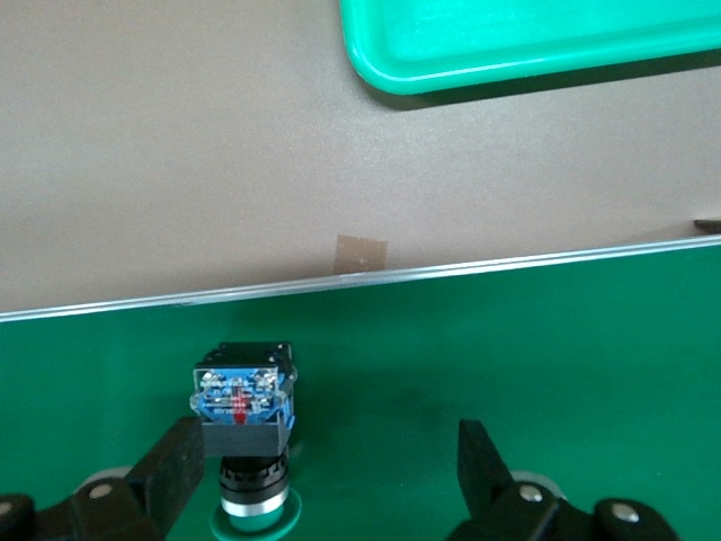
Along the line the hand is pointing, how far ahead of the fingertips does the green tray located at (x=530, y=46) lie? 0.08 m
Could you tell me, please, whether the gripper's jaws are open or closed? The jaws are open.
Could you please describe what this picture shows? A black two-fingered gripper is above a green surface with a push-button-like electrical part that has a clear and blue housing, and part of a green tray sits on a beige surface beyond.
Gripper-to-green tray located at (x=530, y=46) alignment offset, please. 0.10 m to the right / 0.17 m up
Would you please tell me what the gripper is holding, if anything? The gripper isn't grasping anything.
